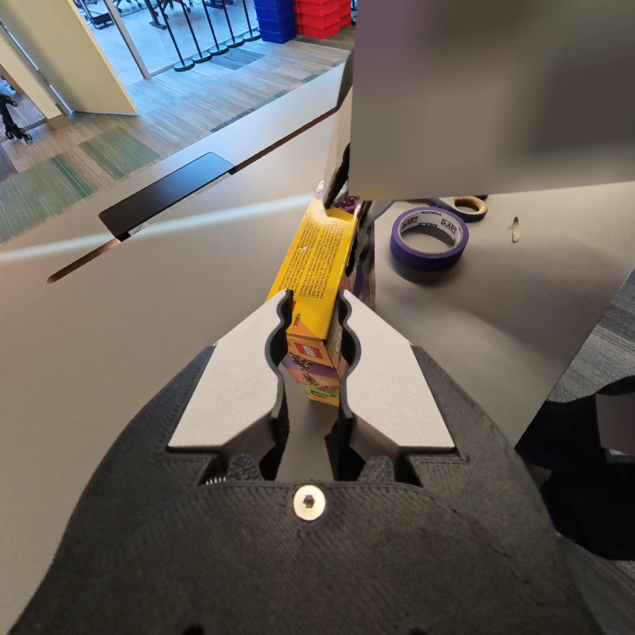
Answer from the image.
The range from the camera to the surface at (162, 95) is 281 centimeters.
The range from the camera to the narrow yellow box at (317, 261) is 17 centimeters.
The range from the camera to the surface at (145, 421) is 7 centimeters.
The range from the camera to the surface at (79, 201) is 194 centimeters.
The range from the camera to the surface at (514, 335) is 29 centimeters.
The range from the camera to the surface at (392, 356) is 9 centimeters.
